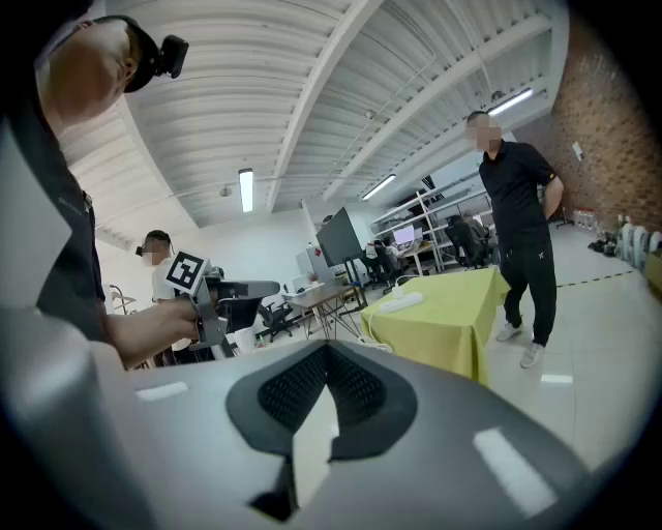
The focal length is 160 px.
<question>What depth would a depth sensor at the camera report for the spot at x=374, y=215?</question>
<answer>488 centimetres</answer>
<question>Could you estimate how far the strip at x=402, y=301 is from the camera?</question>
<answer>72 centimetres</answer>
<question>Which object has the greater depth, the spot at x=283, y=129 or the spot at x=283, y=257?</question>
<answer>the spot at x=283, y=257</answer>
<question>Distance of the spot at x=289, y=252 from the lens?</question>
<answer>359 centimetres</answer>
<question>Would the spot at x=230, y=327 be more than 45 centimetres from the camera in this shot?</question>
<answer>no</answer>
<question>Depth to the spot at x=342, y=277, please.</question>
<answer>347 centimetres</answer>
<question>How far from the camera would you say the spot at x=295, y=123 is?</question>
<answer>142 centimetres</answer>
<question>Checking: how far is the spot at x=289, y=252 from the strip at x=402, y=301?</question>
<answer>321 centimetres</answer>
